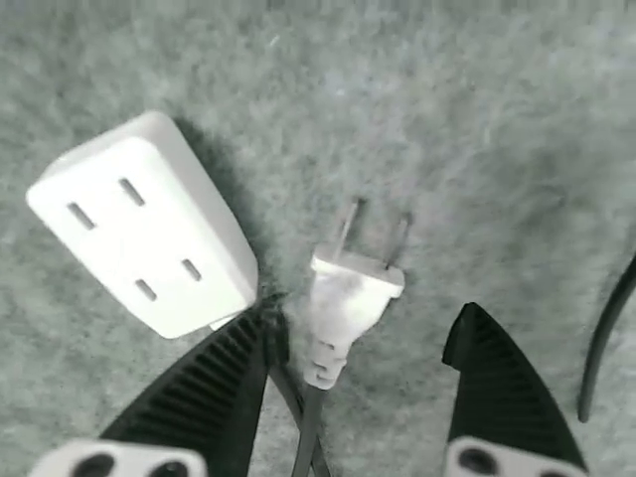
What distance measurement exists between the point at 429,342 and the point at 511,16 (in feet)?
0.29

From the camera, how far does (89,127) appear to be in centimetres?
10.7

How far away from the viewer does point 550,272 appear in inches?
4.97

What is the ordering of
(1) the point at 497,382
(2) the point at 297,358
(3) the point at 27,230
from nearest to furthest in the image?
(1) the point at 497,382 → (3) the point at 27,230 → (2) the point at 297,358

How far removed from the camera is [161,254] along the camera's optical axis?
0.347ft

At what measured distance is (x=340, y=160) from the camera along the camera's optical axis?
0.11 metres

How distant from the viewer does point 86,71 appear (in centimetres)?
10.2

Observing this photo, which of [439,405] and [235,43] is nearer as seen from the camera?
[235,43]

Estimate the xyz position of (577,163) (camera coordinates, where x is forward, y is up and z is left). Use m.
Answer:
(0.112, 0.019, -0.062)

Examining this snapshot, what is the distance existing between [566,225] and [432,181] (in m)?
0.04

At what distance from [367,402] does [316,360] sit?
0.03 meters

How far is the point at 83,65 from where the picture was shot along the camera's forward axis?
3.99 inches

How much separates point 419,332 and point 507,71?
75 millimetres

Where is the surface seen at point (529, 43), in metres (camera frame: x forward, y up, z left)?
(0.100, 0.044, -0.045)

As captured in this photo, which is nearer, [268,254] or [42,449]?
[268,254]

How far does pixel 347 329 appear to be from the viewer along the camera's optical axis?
0.12 meters

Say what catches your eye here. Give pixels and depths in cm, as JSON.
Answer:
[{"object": "white double socket block", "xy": [144, 224], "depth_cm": 10.1}, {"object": "loose two-prong plug", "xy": [350, 290], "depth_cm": 12.0}]

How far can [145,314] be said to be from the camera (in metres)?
0.12
